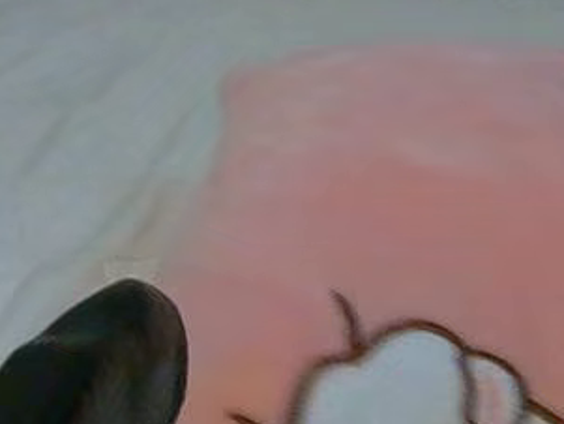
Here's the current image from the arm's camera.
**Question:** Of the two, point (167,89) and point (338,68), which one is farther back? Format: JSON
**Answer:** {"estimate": "point (167,89)"}

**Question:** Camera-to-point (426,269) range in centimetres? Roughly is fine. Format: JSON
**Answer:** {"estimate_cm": 18}

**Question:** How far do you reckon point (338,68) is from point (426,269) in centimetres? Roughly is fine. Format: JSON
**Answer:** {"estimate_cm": 15}

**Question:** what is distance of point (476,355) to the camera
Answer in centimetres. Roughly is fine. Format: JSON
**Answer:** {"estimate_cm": 16}

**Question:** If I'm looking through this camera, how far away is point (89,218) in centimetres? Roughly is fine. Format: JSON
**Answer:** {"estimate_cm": 46}

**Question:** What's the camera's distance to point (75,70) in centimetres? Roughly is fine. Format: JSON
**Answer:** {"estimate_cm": 69}

